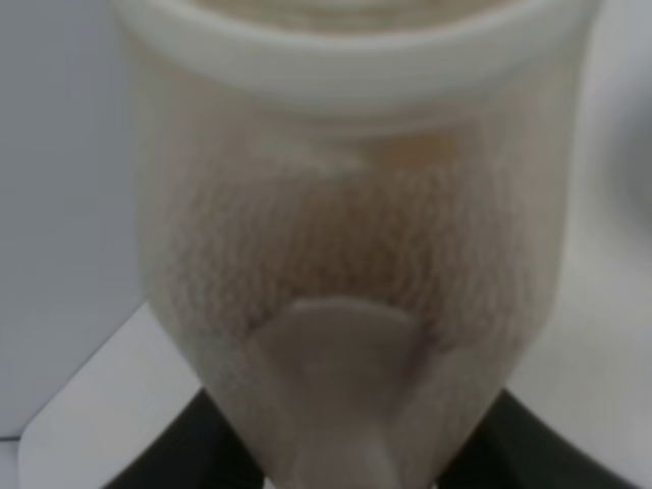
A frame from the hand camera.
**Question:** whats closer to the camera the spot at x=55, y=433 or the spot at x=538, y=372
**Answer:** spot at x=538, y=372

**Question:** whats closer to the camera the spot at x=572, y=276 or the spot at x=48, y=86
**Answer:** spot at x=572, y=276

